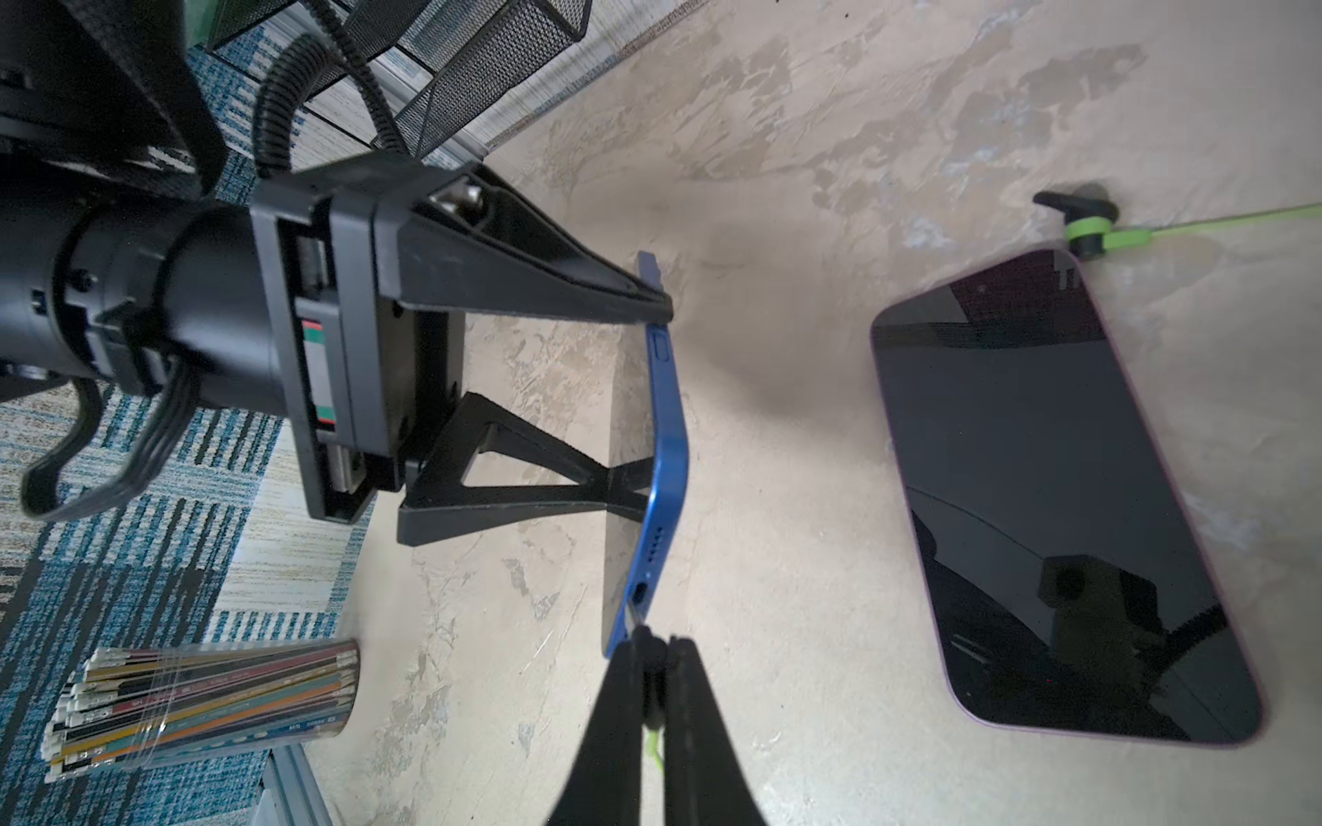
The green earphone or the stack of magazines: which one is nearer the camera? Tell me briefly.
The green earphone is in front.
